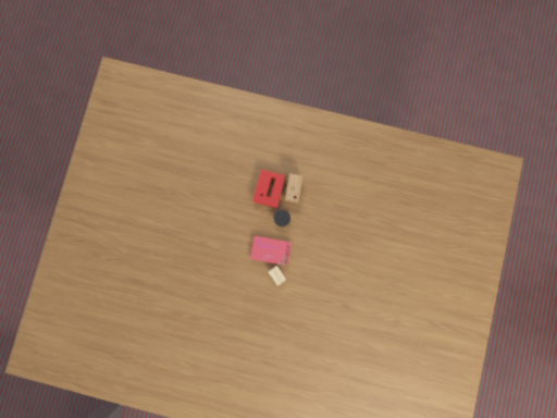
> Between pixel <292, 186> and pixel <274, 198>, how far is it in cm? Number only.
6.2
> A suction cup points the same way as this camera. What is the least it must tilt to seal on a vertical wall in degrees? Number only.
85
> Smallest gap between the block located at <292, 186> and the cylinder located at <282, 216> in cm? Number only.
2.9
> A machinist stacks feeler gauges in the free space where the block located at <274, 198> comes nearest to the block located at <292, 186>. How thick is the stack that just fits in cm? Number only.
1.0
